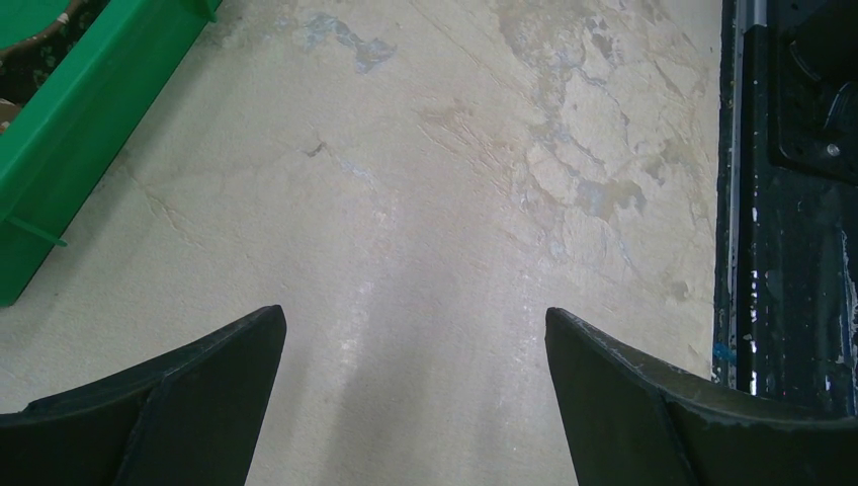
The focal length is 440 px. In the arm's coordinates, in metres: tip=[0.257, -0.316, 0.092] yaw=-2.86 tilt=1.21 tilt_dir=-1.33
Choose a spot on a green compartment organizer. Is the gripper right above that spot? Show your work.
Green compartment organizer: at (67, 134)
Spot straight below the gripper: (399, 349)
Offset right in the picture ≈ -0.148 m
Offset up in the picture ≈ 0.078 m
Picture right, in the arm's axes = (cos(yaw), sin(yaw)) = (cos(-2.86), sin(-2.86)) = (-0.961, -0.278)
Picture up, in the arm's axes = (-sin(yaw), cos(yaw)) = (0.278, -0.961)
Move = offset right * picture right + offset up * picture up = -0.148 * (-0.961, -0.278) + 0.078 * (0.278, -0.961) = (0.164, -0.034) m
Target = tip + move = (0.257, -0.316) + (0.164, -0.034) = (0.421, -0.350) m
Length of the move = sqrt(0.164^2 + (-0.034)^2) = 0.167 m
Lined up (within 0.02 m)? 0.167 >= 0.02, so no
